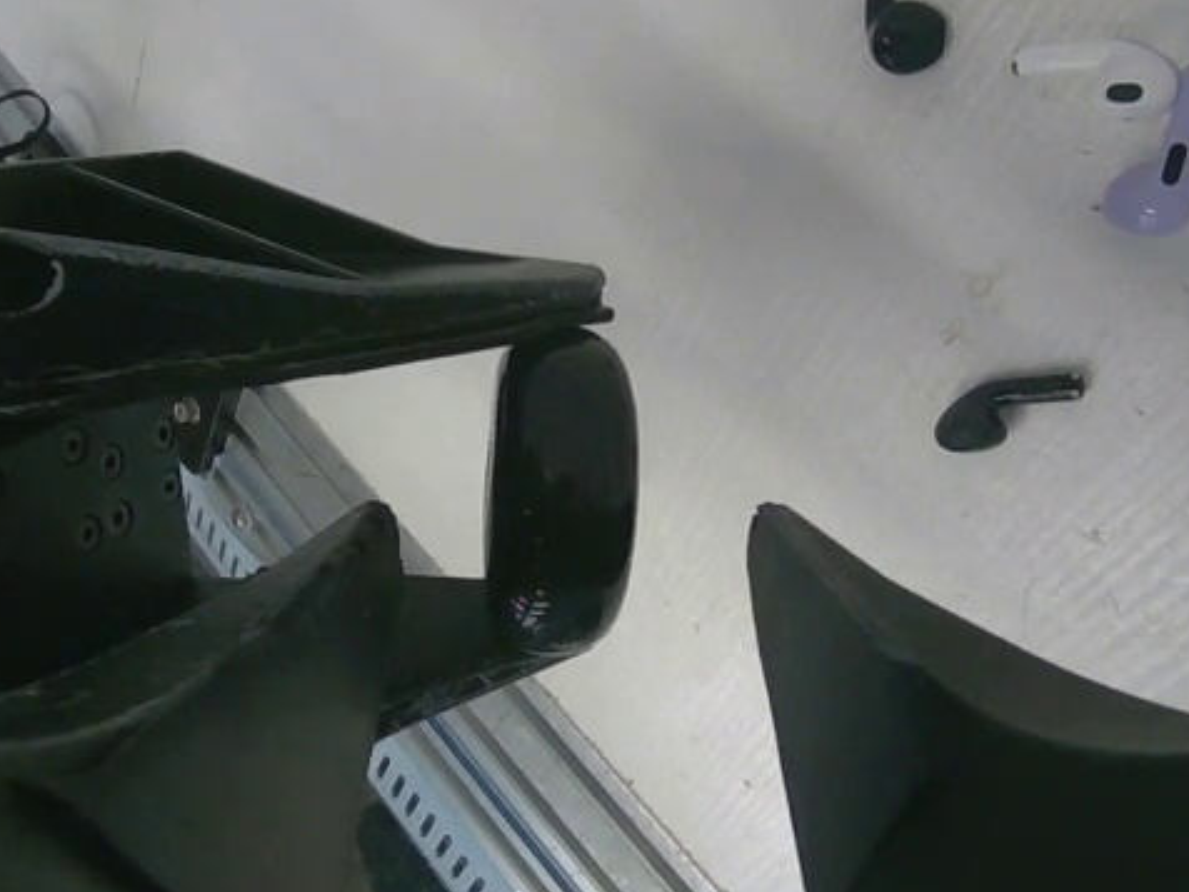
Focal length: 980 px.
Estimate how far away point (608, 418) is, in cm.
13.3
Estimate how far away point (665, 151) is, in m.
0.266
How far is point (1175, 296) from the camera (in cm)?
19.8
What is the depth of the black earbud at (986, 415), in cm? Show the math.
Actual size ≈ 3.1 cm
Edge pixels: (937, 443), (1064, 372)
Apparent size = √((1064 - 937)² + (443 - 372)²) = 145 px
Depth = focal length × actual size / apparent size = 980 × 3.1 / 145 = 21.0 cm
